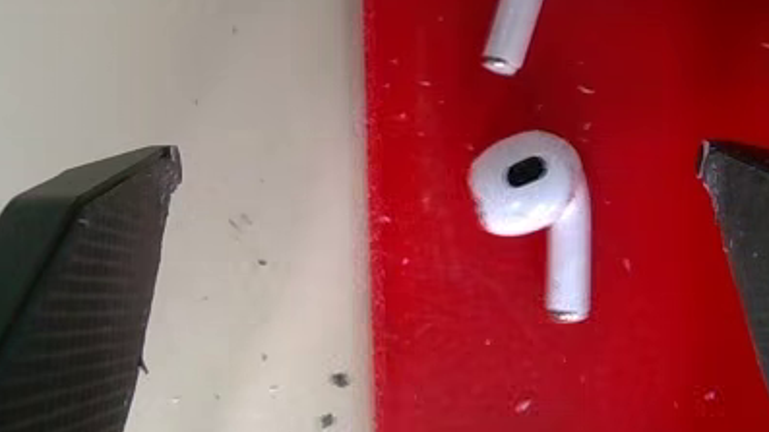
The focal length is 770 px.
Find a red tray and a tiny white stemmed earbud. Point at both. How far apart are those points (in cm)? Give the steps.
Red tray: pixel (558, 417), depth ~ 15.1 cm
Tiny white stemmed earbud: pixel (527, 183), depth ~ 14.0 cm
Offset in the image plane ~ 4.8 cm
Depth offset = 15.1 - 14.0 = 1.1 cm
Distance = sqrt(offset in the image plane**2 + depth offset**2) = sqrt(4.8**2 + 1.1**2) = 4.9 cm
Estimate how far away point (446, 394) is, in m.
0.152
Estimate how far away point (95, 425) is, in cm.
7.5
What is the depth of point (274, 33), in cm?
15.2
